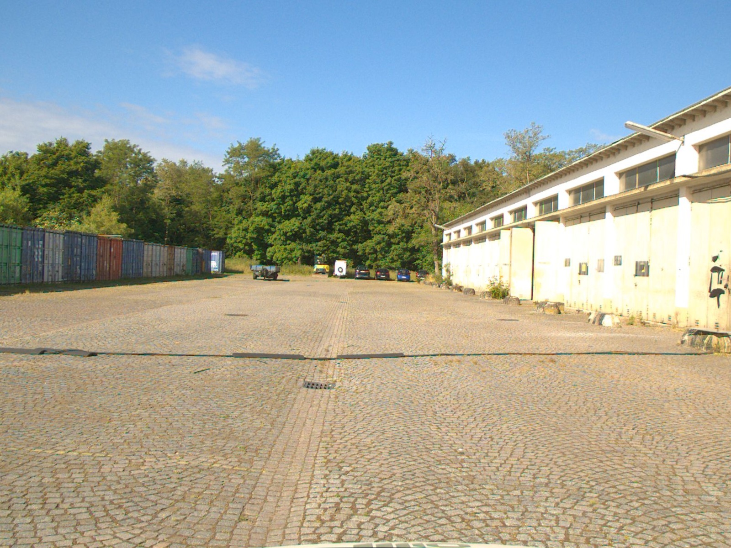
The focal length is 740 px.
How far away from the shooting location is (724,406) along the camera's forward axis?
8.44 metres

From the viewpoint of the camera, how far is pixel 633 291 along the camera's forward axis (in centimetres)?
2415

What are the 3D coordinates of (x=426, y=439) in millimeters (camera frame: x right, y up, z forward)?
(562, -1453, 6770)

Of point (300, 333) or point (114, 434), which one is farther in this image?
point (300, 333)

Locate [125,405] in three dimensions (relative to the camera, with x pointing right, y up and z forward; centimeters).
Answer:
(-258, -135, 799)

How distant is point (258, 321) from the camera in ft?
66.5

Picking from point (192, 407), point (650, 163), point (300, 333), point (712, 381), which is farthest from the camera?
point (650, 163)

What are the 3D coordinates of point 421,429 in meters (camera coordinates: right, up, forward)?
(0.56, -1.46, 7.31)

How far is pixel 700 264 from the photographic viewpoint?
64.3 ft

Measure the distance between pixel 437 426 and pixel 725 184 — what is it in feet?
46.2

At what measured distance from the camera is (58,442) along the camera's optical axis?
20.5ft

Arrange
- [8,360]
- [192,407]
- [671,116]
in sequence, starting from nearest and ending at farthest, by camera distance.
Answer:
[192,407] < [8,360] < [671,116]

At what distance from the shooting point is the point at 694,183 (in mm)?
19728

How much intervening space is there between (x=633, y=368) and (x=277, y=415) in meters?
6.48

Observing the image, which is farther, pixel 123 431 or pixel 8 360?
pixel 8 360

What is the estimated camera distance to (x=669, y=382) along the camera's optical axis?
10.3m

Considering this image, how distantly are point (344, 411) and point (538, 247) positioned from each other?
25734mm

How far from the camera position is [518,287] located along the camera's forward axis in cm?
3788

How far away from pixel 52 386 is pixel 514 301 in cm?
2486

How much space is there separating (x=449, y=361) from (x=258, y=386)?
3.85 meters

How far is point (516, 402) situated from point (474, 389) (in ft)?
3.27

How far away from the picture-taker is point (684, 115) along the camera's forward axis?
19665 millimetres

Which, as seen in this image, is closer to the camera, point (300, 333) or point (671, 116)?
point (300, 333)
